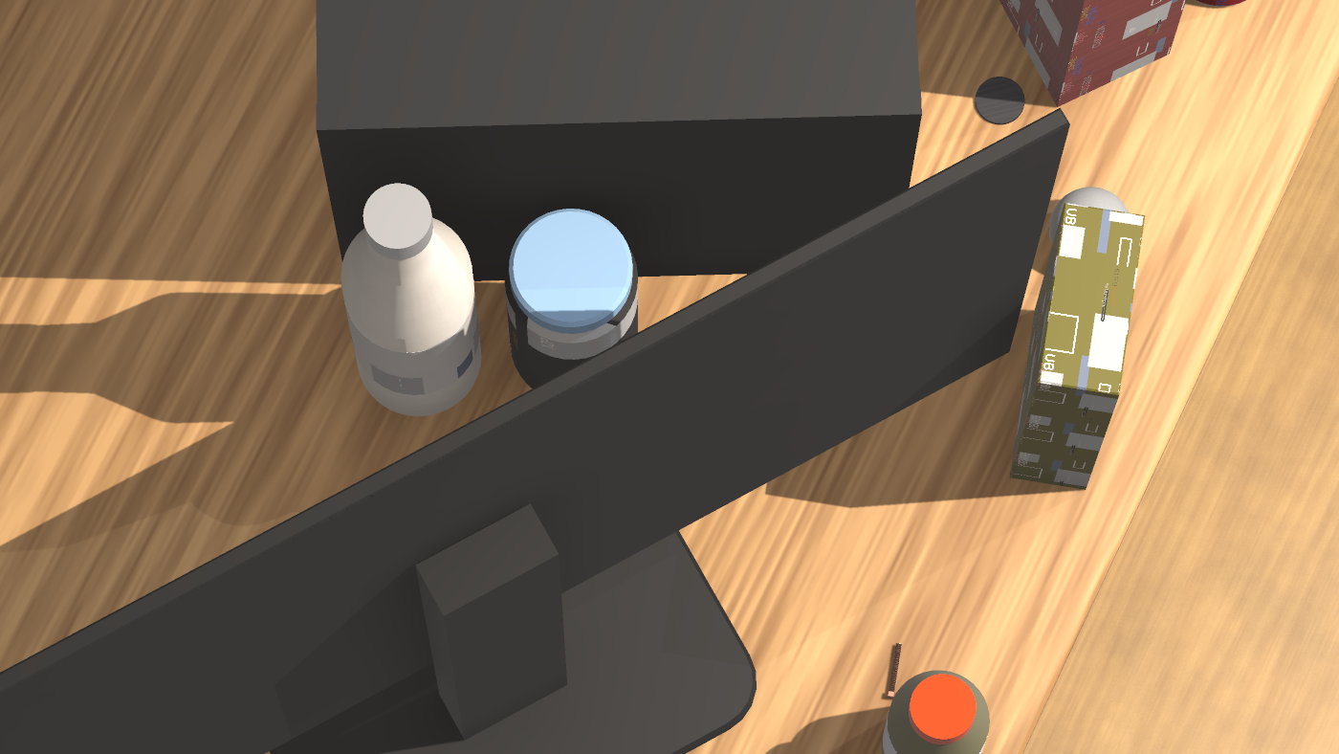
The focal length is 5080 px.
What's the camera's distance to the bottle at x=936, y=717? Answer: It's 7.5 ft away.
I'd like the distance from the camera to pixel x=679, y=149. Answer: Pixel x=679, y=149 sits about 7.4 ft away.
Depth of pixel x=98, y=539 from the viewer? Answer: It's about 7.9 ft away.
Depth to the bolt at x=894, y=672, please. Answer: Maybe 7.9 ft.
